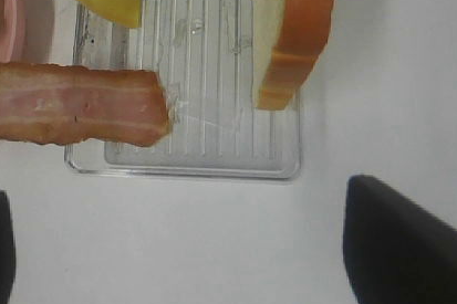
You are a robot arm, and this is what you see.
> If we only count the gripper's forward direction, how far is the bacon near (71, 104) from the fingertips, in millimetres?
Roughly 182 mm.
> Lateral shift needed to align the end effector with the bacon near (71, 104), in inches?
About 2.0 in left, I think.
